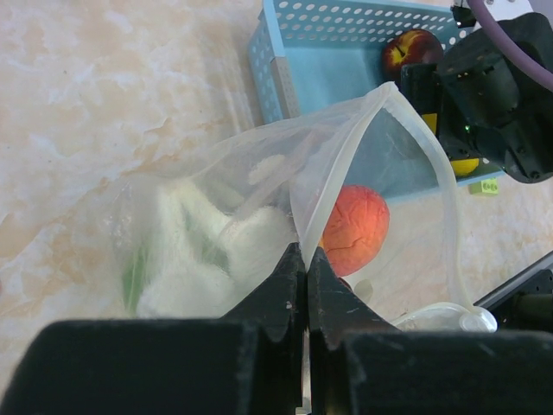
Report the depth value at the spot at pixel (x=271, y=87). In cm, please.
The spot at pixel (x=271, y=87) sits about 35.7 cm away.
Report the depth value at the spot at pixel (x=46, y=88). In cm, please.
The spot at pixel (x=46, y=88) sits about 32.4 cm away.
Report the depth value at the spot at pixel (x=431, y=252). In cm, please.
The spot at pixel (x=431, y=252) sits about 46.4 cm away.
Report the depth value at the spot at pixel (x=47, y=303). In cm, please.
The spot at pixel (x=47, y=303) sits about 29.8 cm away.
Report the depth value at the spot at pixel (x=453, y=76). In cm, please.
The spot at pixel (x=453, y=76) sits about 25.0 cm away.
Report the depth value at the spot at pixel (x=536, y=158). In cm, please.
The spot at pixel (x=536, y=158) sits about 26.4 cm away.
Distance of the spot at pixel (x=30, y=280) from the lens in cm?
About 29.7 cm.
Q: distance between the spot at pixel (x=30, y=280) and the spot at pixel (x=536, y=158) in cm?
The distance is about 39.4 cm.
